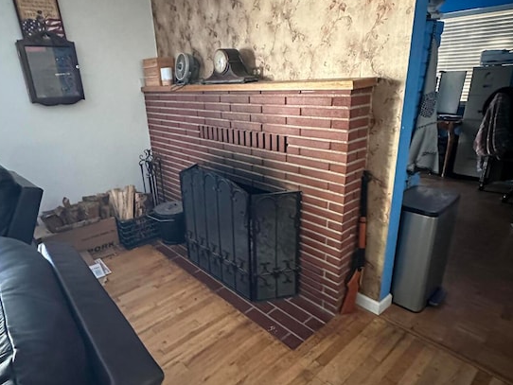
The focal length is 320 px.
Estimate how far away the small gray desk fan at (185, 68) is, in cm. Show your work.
Opposite edges: (186, 52), (186, 84)
Physical size ≈ 27.6 cm
Size in the image = 84 - 52 = 32 px
Distance = focal length × physical size / size in the image = 320 × 27.6 / 32 = 276.0 cm
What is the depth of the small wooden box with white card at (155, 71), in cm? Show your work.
Opposite edges: (142, 72), (173, 72)
Physical size ≈ 29.7 cm
Size in the image = 173 - 142 = 31 px
Distance = focal length × physical size / size in the image = 320 × 29.7 / 31 = 306.6 cm
